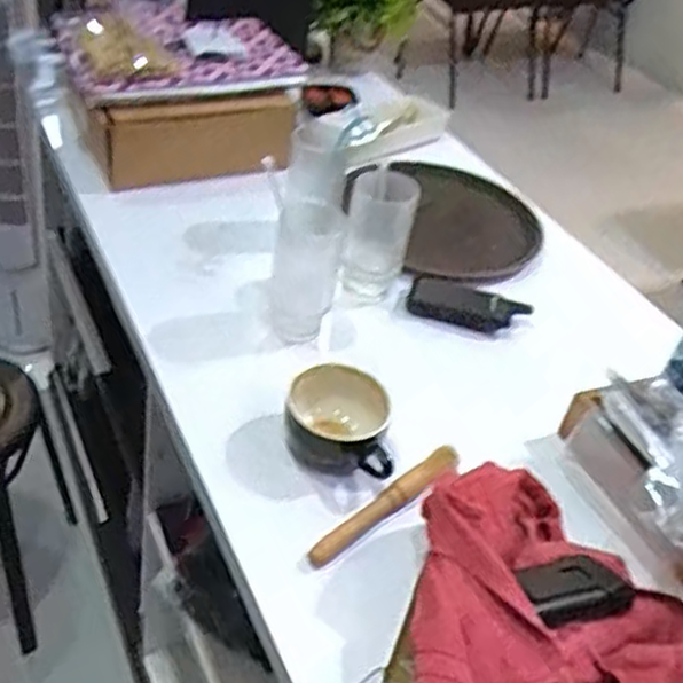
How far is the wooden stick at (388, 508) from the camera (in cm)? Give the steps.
Endpoints: (307, 561), (457, 451)
Real size ~ 16.0 cm
Size in the image = sqrt((457 - 307)**2 + (561 - 451)**2) = 186 px
Focal length ~ 830 px
Depth = focal length * real size / size in the image = 830 * 16.0 / 186 = 71.4 cm
